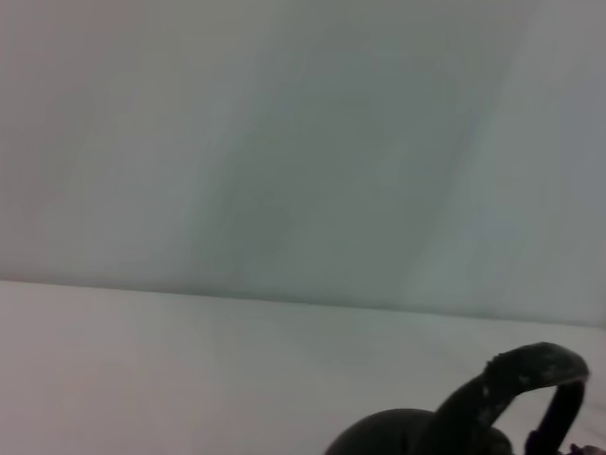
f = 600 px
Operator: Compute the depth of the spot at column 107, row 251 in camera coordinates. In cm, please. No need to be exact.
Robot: Around 49 centimeters.
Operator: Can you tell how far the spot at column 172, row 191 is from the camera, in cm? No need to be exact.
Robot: 49 centimeters or so.
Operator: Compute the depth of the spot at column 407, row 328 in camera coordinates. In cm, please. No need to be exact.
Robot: It's 66 centimeters away.
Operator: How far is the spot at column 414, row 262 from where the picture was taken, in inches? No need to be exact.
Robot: Around 27 inches.
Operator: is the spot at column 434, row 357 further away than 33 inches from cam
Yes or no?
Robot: no
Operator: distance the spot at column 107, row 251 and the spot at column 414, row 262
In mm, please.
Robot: Just about 344 millimeters.
